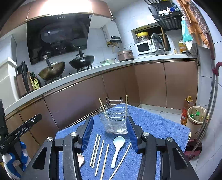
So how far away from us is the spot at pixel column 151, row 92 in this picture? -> 44.0 inches
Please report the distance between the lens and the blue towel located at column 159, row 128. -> 13.3 inches
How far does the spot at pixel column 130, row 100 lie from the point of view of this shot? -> 45.5 inches
